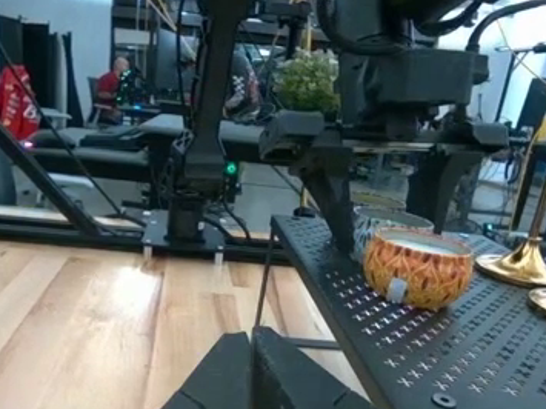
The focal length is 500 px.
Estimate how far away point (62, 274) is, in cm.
65.1
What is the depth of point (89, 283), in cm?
63.2
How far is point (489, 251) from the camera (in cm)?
42.4
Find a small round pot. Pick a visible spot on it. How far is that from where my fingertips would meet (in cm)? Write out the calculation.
Where the fingertips would meet: at (256, 347), depth ≈ 10.9 cm
Small round pot: at (416, 262), depth ≈ 29.0 cm
Forward = object depth − fingertip depth = 29.0 − 10.9 = 18.1 cm
Right of the fingertips ≈ 11.1 cm
Down from the fingertips ≈ -1.9 cm
Distance = √(forward² + right² + down²) = √(18.1² + 11.1² + (-1.9)²) = 21.3 cm
